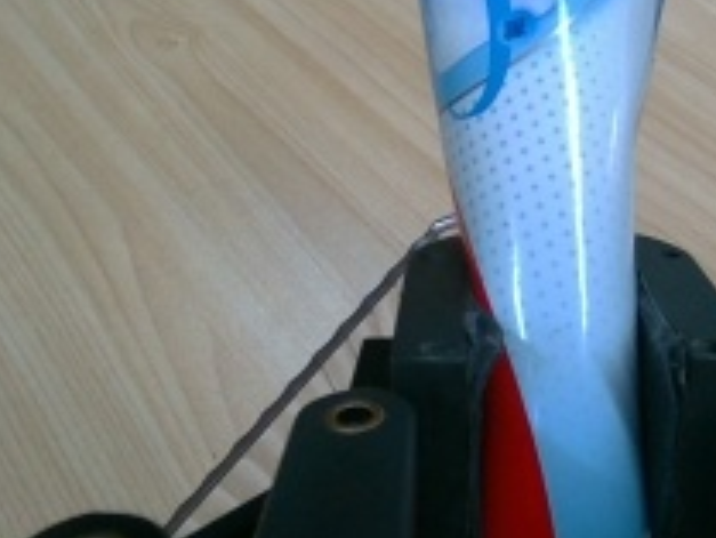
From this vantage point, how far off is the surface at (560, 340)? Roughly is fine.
approximately 0.08 m
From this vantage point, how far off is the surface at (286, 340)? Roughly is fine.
approximately 0.25 m
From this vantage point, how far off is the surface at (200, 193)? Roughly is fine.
approximately 0.29 m
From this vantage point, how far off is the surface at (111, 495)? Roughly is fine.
approximately 0.24 m
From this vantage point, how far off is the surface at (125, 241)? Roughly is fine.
approximately 0.28 m
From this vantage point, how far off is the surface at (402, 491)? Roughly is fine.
approximately 0.06 m
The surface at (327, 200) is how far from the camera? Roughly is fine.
approximately 0.28 m
